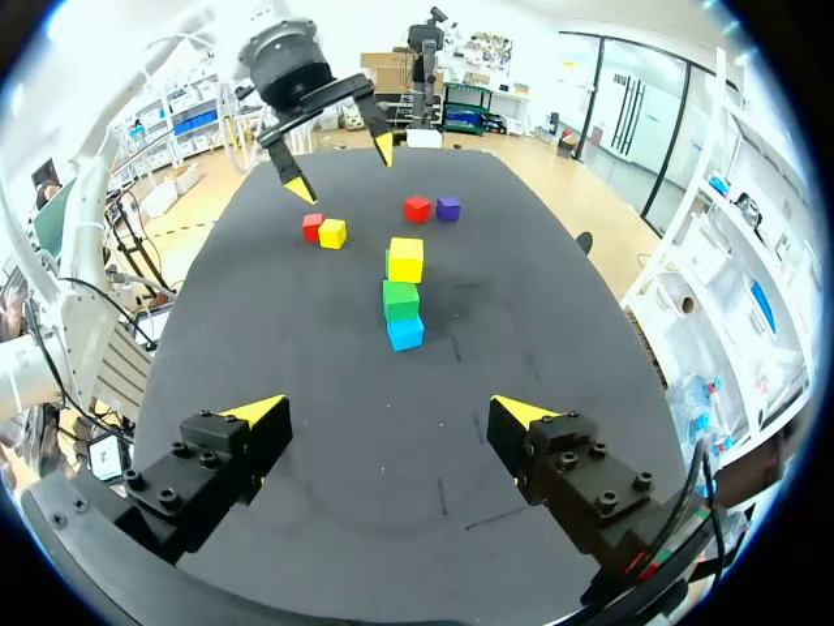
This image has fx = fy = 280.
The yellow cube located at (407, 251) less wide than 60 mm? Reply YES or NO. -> YES
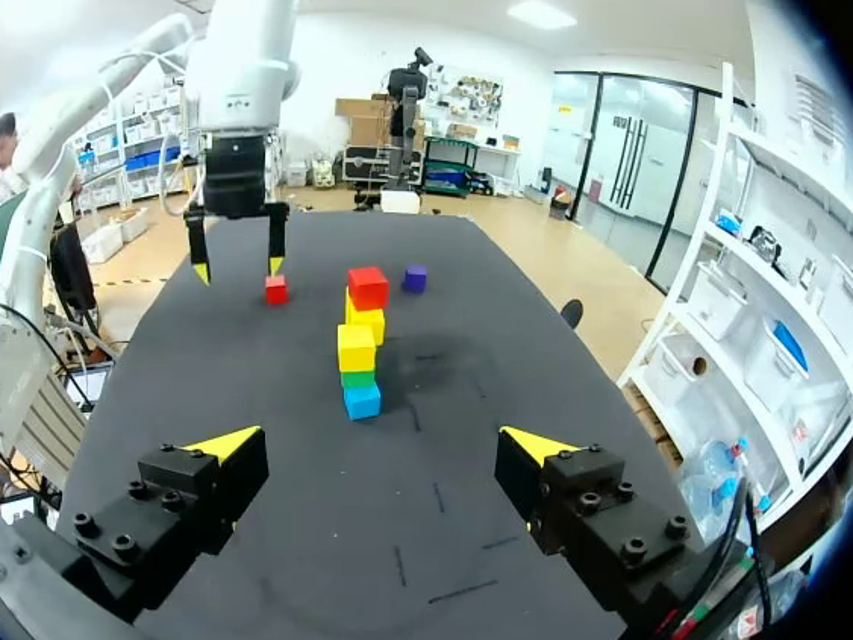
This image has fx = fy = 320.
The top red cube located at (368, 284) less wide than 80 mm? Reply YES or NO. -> YES
